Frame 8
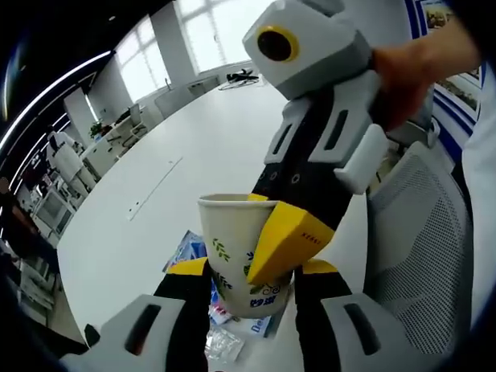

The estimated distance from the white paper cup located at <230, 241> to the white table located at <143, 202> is 481 mm.
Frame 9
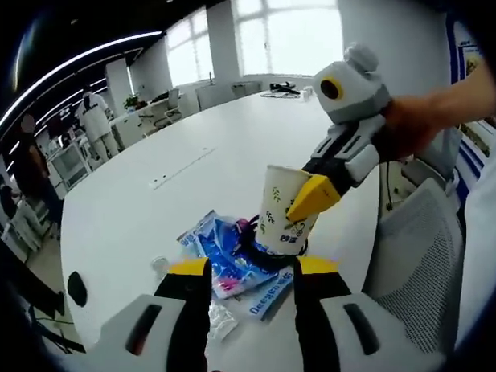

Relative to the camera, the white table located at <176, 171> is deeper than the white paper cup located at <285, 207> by 376 mm.
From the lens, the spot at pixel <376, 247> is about 259 mm away.
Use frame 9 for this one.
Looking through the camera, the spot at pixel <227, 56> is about 2311 mm away.
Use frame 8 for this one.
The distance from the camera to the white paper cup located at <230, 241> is 80 mm.
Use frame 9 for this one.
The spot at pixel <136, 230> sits 342 mm from the camera.
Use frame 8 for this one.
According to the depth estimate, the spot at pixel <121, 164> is 744 mm from the camera.
